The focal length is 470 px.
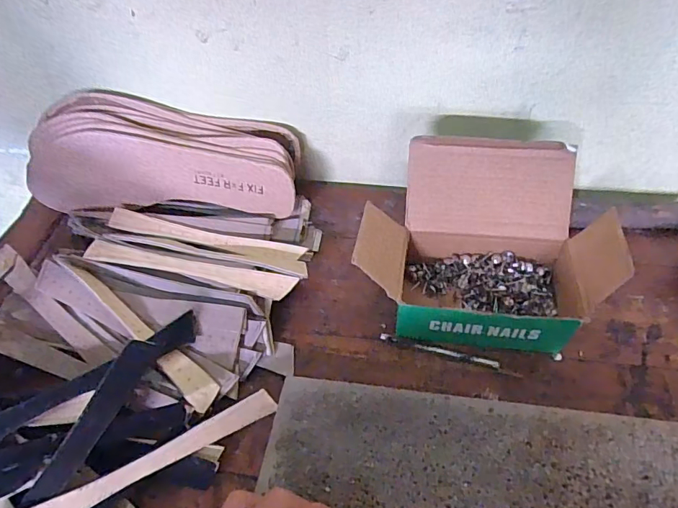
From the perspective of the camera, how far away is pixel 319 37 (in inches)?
14.16

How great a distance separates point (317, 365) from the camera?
343 millimetres

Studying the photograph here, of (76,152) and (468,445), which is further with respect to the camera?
(76,152)

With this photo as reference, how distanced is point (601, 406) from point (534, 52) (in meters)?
0.252

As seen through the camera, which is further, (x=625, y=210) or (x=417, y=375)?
(x=625, y=210)

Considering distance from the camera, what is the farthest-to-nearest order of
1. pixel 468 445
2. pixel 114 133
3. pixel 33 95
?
pixel 33 95 > pixel 114 133 > pixel 468 445

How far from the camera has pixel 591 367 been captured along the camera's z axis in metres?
0.330

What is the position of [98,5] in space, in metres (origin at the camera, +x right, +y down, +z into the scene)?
(-0.193, -0.200, 0.374)

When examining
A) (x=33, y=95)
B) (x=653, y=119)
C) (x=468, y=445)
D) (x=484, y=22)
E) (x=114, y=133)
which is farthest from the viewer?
(x=33, y=95)

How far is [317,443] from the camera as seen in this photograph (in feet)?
0.962

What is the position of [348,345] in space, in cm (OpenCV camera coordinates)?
(0.7, 6.9, 35.3)

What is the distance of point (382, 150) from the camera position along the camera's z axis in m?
0.436

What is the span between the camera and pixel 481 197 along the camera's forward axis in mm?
349

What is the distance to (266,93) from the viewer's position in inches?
16.26

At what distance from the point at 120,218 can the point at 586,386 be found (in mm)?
404

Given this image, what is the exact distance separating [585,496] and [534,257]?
166mm

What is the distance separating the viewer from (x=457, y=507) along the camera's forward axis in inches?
10.52

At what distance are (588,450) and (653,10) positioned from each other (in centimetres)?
28.7

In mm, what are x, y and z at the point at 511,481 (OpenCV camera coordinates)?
(101, 134, 274)

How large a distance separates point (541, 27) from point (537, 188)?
0.111 m

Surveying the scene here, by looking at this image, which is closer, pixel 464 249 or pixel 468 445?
pixel 468 445

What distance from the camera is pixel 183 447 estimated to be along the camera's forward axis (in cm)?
28.8

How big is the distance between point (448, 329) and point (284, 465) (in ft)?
0.465
